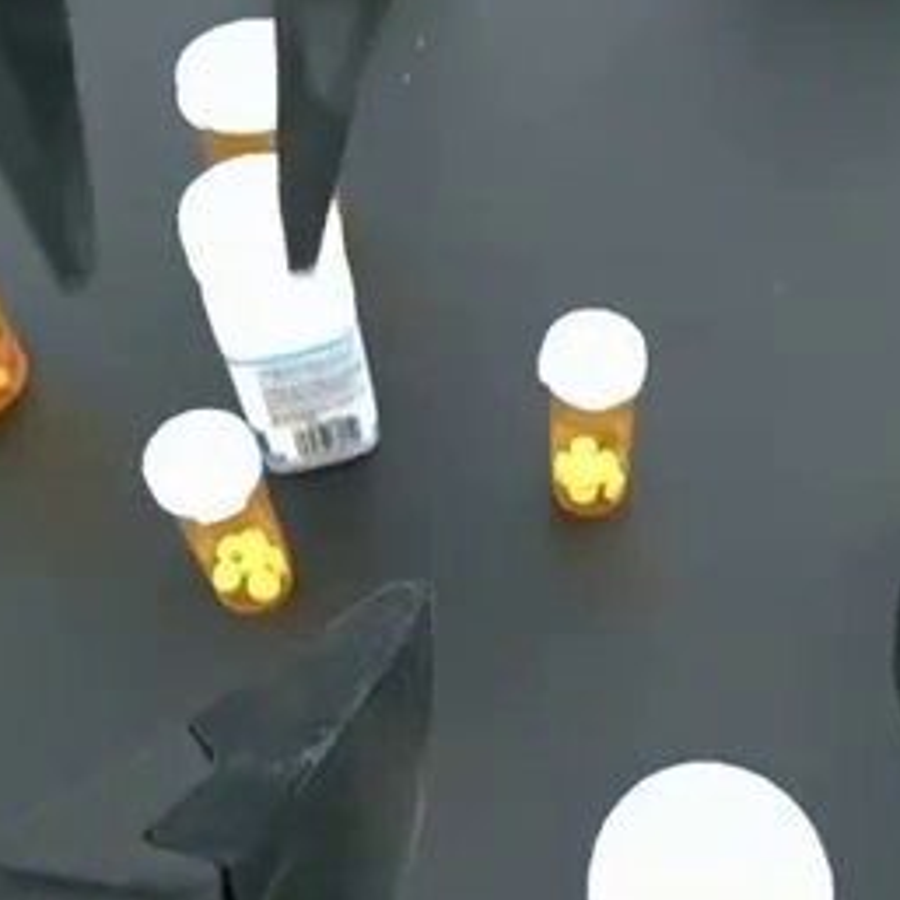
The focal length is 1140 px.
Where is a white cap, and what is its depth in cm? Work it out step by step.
Location: (709, 863)
Opposite edges: (590, 894), (831, 894)
Size in the image = 831 - 590 = 241 px
Actual size ≈ 4.4 cm
Distance from the camera = focal length · actual size / size in the image = 1140 · 4.4 / 241 = 20.8 cm
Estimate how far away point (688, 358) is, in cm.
36.4
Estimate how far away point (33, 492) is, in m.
0.334
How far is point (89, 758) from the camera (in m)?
0.288
